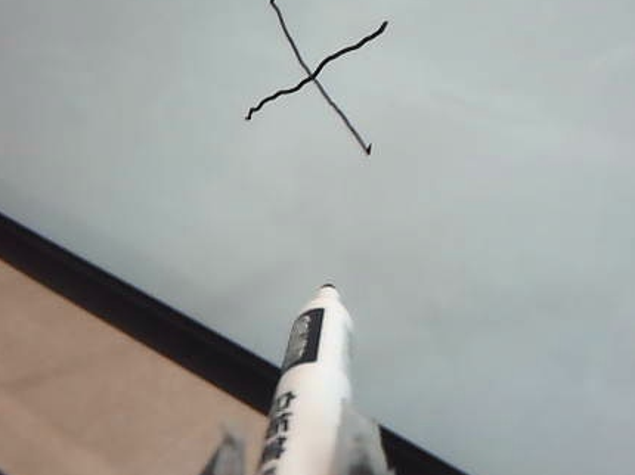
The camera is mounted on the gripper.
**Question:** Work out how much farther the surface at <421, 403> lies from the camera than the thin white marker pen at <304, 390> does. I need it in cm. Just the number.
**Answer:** 28.1

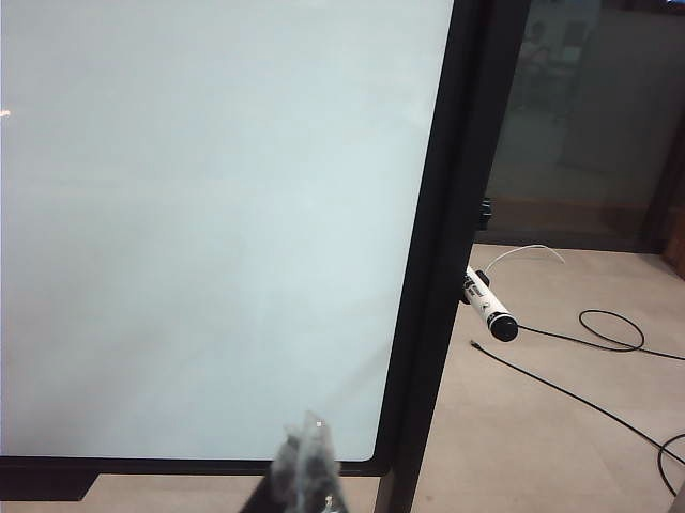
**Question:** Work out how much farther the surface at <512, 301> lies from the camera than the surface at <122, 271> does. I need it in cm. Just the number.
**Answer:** 173.9

